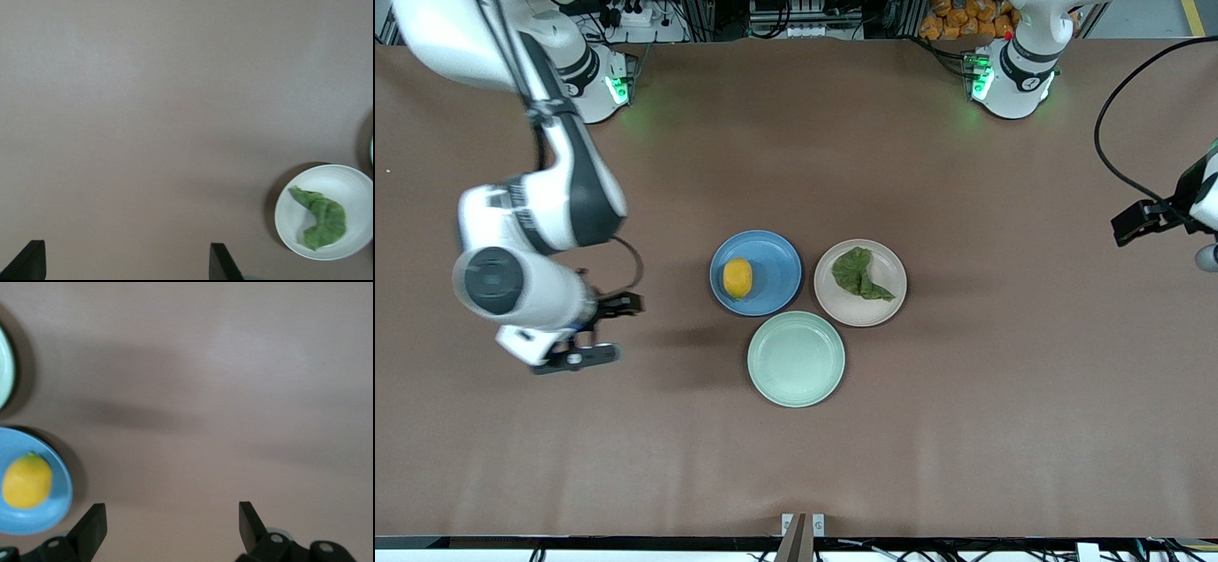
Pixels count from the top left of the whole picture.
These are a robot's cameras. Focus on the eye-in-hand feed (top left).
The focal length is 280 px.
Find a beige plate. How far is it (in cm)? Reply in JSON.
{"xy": [357, 189], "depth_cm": 53.9}
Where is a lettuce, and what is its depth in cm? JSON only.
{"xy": [323, 220], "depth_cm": 54.3}
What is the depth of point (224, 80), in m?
0.537
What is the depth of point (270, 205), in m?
0.573
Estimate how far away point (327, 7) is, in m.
0.501
